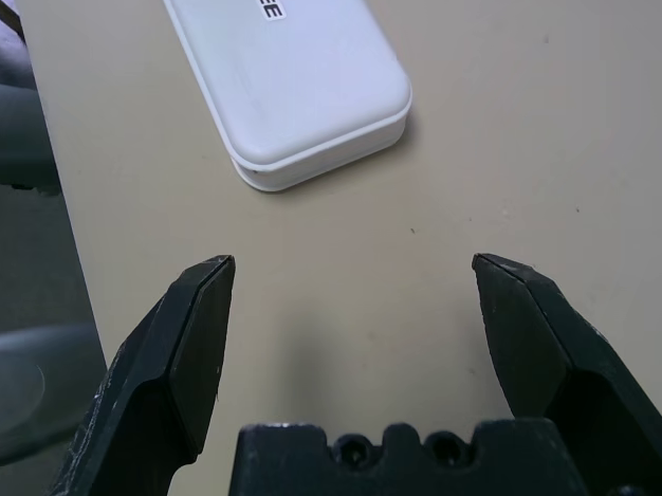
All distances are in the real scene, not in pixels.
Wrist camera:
Point column 276, row 127 and point column 203, row 24 are 6.3 centimetres apart.
The estimated depth of point column 553, row 83 from the camera is 21.4 centimetres.
Between point column 204, row 382 and point column 276, row 127, the one that lies farther from the camera is point column 276, row 127.
The straight-line distance between point column 110, row 89 and point column 204, row 382 is 18.0 centimetres.
Relative to the camera, point column 298, row 415 sits at a depth of 16.9 centimetres.
The distance of point column 553, row 83 from point column 298, row 415 is about 20.4 centimetres.
